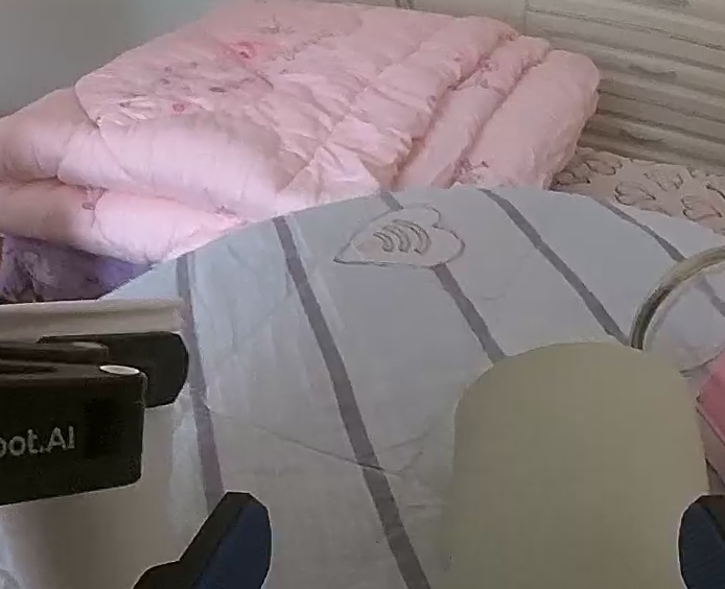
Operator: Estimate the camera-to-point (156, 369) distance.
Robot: About 152 mm.
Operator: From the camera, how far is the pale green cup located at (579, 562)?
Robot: About 129 mm.
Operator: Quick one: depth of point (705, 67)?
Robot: About 1527 mm.
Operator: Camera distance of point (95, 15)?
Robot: About 2330 mm.
